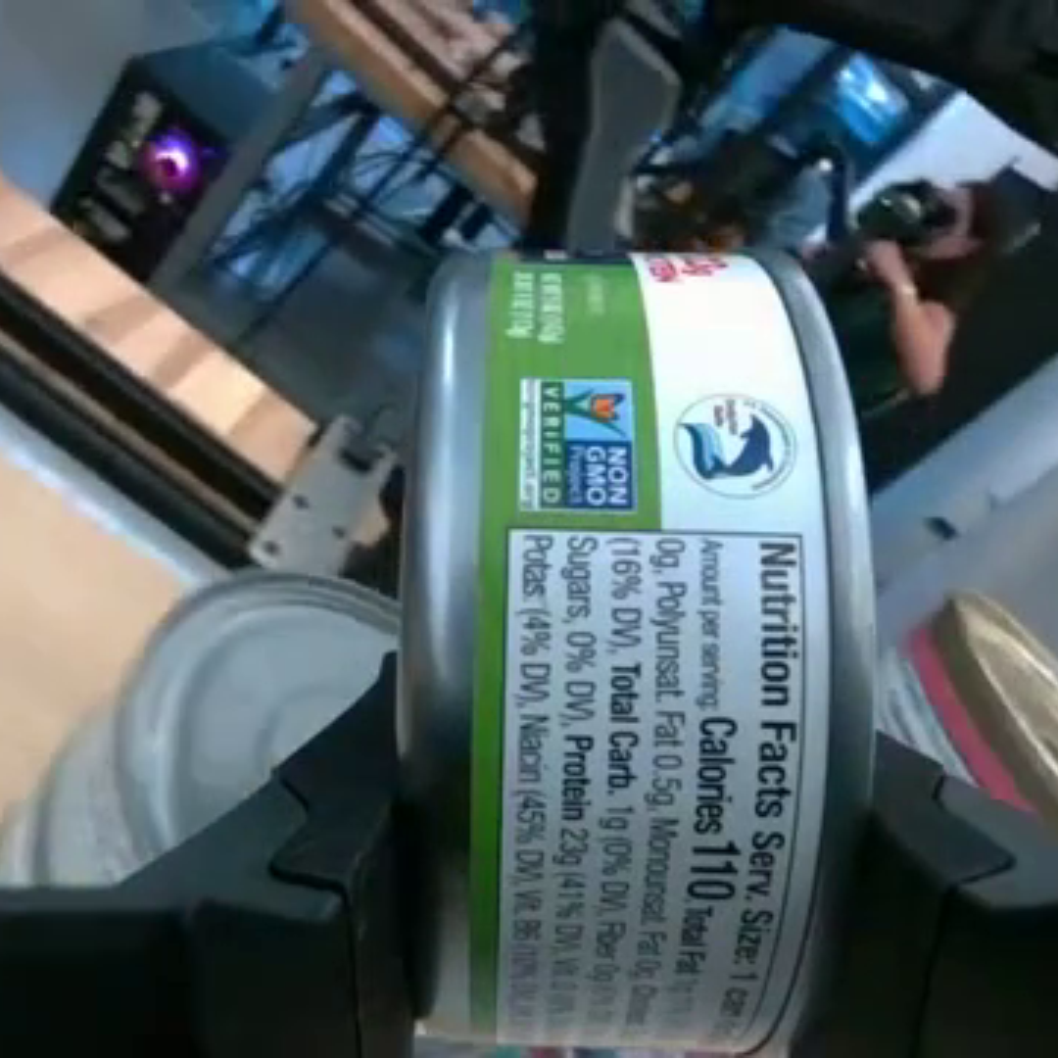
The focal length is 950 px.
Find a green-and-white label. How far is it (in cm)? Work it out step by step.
Pixel: (650, 592)
Edges: (480, 645), (826, 658)
Size in the image = sqrt((826 - 480)**2 + (658 - 645)**2) = 346 px
Actual size ~ 2.5 cm
Depth = focal length * actual size / size in the image = 950 * 2.5 / 346 = 6.9 cm
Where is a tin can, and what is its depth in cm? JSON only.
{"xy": [665, 706], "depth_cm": 6.7}
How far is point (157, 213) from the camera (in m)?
1.898
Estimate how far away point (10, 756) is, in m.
0.215
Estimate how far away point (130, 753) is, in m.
0.138
